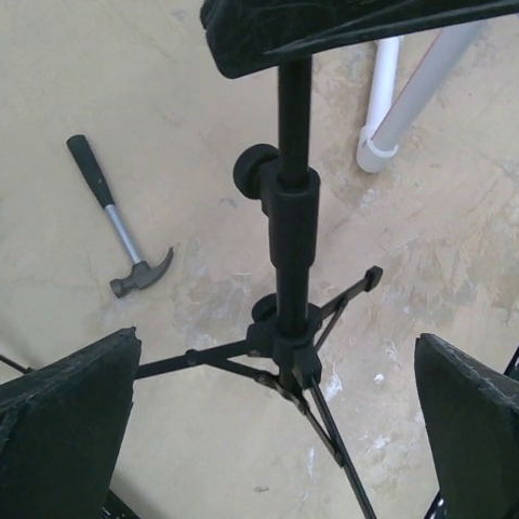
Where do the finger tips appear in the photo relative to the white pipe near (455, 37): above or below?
below
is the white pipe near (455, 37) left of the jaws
no
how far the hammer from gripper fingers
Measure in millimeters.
304
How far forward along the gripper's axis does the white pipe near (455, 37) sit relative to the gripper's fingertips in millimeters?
251
